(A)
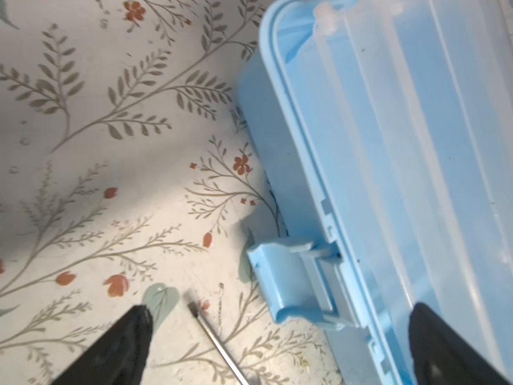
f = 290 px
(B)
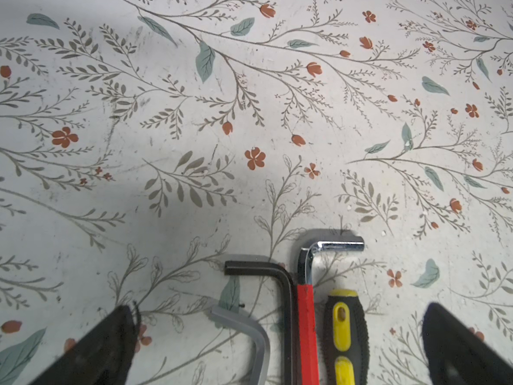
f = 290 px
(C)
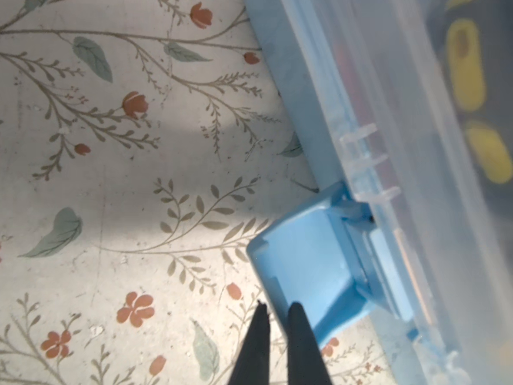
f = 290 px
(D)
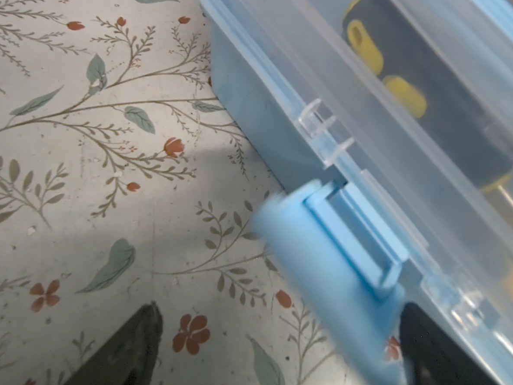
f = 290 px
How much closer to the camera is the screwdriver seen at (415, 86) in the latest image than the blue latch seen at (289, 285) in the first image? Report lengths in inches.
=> 2.6 in
